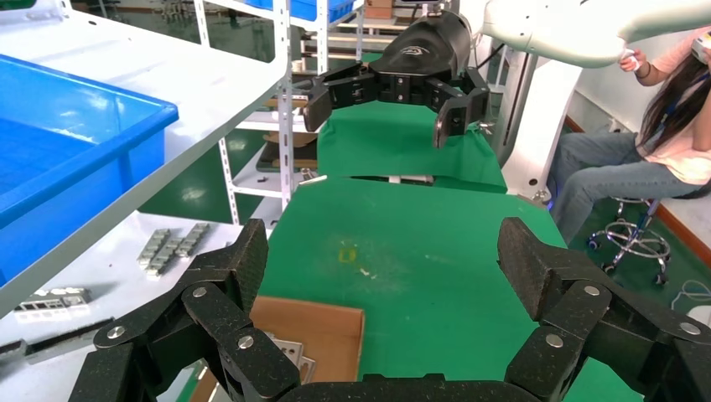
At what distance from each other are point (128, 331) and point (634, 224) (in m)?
2.698

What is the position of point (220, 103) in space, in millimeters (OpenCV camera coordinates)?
(-216, -163, 580)

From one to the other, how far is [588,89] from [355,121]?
3.173m

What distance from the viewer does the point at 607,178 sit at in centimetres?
161.4

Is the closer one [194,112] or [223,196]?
[194,112]

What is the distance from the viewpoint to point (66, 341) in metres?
0.613

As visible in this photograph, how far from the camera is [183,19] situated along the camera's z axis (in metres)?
4.791

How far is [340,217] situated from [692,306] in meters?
2.122

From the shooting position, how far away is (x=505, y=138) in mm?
1903

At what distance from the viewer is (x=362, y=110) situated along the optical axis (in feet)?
4.806

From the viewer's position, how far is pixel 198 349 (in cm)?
10.4

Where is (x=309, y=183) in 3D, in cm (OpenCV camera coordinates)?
(-11.8, -5.5, 92.4)

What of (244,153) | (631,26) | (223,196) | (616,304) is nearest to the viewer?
(616,304)

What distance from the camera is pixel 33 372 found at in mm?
580

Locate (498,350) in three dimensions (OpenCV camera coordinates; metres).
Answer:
(0.211, 0.216, 0.540)

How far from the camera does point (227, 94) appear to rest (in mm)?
614

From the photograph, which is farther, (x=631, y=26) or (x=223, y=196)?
(x=223, y=196)

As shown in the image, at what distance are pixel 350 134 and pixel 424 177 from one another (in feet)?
1.136

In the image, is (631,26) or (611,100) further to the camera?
(611,100)

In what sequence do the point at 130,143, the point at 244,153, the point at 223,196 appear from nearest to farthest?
the point at 130,143 → the point at 223,196 → the point at 244,153

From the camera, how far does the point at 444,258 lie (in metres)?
0.707

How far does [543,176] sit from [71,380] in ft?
6.712

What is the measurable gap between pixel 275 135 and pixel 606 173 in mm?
1754
